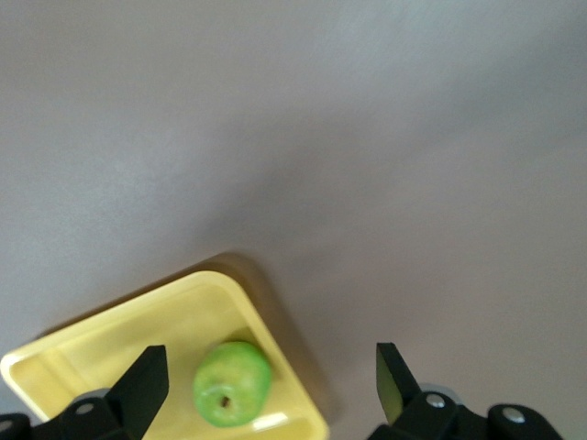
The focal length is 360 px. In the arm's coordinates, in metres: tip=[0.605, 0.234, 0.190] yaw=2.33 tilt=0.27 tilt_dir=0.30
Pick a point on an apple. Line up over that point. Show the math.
Apple: at (233, 375)
Going straight down, the gripper lands at: (306, 214)
Gap right in the picture ≈ -0.067 m
Gap up in the picture ≈ -0.150 m
Picture right, in the arm's axes = (cos(yaw), sin(yaw)) = (cos(2.33), sin(2.33)) = (-0.688, 0.725)
Picture up, in the arm's axes = (-sin(yaw), cos(yaw)) = (-0.725, -0.688)
Move = gap right · picture right + gap up · picture up = -0.067 · (-0.688, 0.725) + (-0.150) · (-0.725, -0.688) = (0.155, 0.055) m
Goal = tip + move = (0.605, 0.234) + (0.155, 0.055) = (0.760, 0.289) m
Distance to move = √(0.155² + 0.055²) = 0.164 m
Already lined up (within 0.02 m)? 0.164 ≥ 0.02, so no
